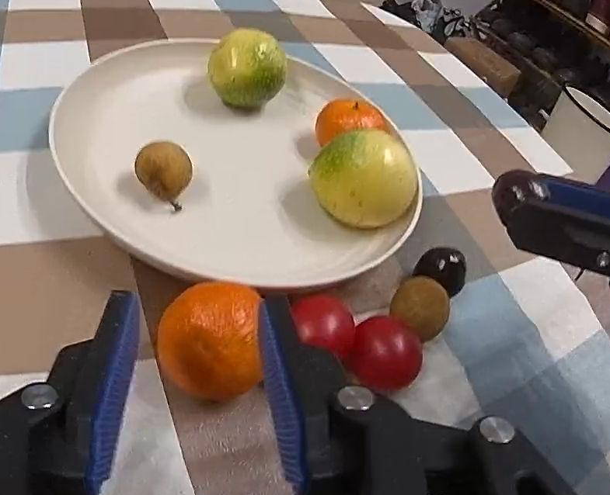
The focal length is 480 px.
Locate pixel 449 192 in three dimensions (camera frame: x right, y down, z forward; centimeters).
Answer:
(10.9, -3.7, 34.4)

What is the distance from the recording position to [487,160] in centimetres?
39.5

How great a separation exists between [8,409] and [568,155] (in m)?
1.503

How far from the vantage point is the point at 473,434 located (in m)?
0.075

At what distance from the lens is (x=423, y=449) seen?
0.250 ft

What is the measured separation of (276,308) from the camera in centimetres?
11.4

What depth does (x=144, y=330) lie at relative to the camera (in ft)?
0.668

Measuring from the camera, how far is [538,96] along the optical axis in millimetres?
1588

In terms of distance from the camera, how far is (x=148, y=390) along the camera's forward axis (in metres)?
0.186

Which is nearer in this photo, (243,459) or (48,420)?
(48,420)

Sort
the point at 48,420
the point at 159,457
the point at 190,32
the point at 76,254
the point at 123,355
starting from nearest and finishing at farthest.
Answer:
the point at 48,420 < the point at 123,355 < the point at 159,457 < the point at 76,254 < the point at 190,32

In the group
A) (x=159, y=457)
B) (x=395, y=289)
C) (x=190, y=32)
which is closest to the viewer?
(x=159, y=457)

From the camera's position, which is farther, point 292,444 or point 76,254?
point 76,254

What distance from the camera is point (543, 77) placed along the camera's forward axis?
1532 mm

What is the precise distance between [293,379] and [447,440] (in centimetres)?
3.2

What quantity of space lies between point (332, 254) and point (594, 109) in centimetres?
144.4

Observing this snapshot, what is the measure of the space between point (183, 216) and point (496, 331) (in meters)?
0.194

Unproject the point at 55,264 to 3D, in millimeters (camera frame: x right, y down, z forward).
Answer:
(-118, 10, 207)

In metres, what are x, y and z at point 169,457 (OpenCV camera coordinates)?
(-0.049, 0.084, 0.170)

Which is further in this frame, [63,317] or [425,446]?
[63,317]

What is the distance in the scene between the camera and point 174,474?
166 mm

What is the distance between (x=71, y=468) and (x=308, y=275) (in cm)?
18.9

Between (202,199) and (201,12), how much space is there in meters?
0.275
